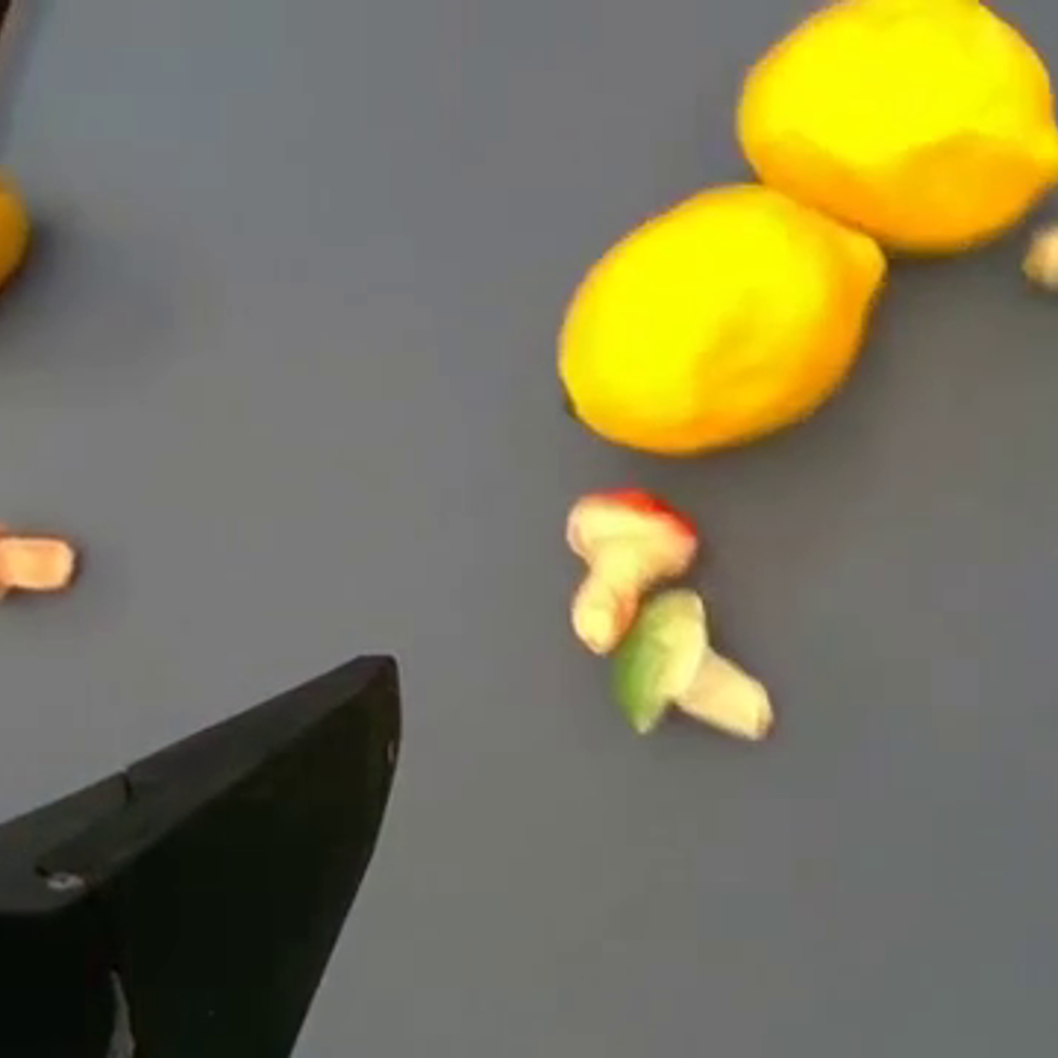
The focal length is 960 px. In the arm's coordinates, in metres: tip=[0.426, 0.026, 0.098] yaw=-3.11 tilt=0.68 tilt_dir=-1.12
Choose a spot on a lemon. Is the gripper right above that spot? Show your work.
Lemon: pixel (718, 312)
Spot straight below the gripper: (859, 746)
Gap right in the picture ≈ -0.017 m
Gap up in the picture ≈ 0.082 m
Picture right, in the arm's axes = (cos(yaw), sin(yaw)) = (cos(-3.11), sin(-3.11)) = (-1.000, -0.032)
Picture up, in the arm's axes = (-sin(yaw), cos(yaw)) = (0.032, -1.000)
Move = gap right × picture right + gap up × picture up = -0.017 × (-1.000, -0.032) + 0.082 × (0.032, -1.000) = (0.020, -0.081) m
Goal = tip + move = (0.426, 0.026) + (0.020, -0.081) = (0.446, -0.055) m
Length of the move = √(0.020² + (-0.081)²) = 0.083 m
Lined up (within 0.02 m)? 0.083 ≥ 0.02, so no
